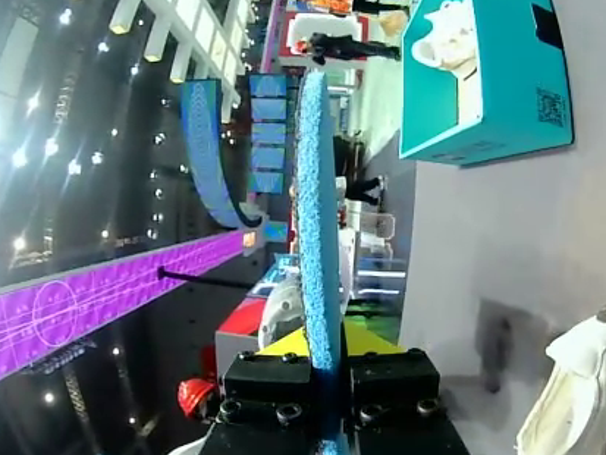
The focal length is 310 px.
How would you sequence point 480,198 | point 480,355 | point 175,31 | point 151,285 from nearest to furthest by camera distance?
point 480,355 < point 480,198 < point 175,31 < point 151,285

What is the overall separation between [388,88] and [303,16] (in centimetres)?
383.5

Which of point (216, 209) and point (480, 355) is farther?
point (216, 209)

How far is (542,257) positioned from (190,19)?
8293 mm

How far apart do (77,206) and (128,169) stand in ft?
4.881

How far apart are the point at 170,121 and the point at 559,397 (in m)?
7.858

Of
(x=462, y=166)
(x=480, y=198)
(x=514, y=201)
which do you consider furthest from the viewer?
(x=462, y=166)

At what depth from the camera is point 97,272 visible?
5.621 metres

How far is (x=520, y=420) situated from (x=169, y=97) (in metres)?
7.792

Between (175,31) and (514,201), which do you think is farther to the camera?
(175,31)

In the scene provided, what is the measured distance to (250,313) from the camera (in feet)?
20.469

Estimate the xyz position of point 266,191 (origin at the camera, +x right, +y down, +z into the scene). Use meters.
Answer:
(-0.925, -0.897, 7.732)

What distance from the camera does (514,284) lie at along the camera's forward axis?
385 mm

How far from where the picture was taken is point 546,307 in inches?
11.76

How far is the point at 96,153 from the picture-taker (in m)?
4.984

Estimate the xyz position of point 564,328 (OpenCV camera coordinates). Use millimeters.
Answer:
(304, 127, 257)

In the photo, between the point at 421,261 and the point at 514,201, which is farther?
the point at 421,261

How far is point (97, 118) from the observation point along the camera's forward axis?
477.7cm

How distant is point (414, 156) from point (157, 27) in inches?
285.78

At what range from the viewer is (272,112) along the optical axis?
7510 millimetres

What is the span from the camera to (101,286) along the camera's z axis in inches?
227.72

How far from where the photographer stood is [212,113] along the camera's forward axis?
6.964m

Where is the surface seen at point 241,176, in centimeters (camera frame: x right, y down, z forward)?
(-162.9, -131.4, 798.7)
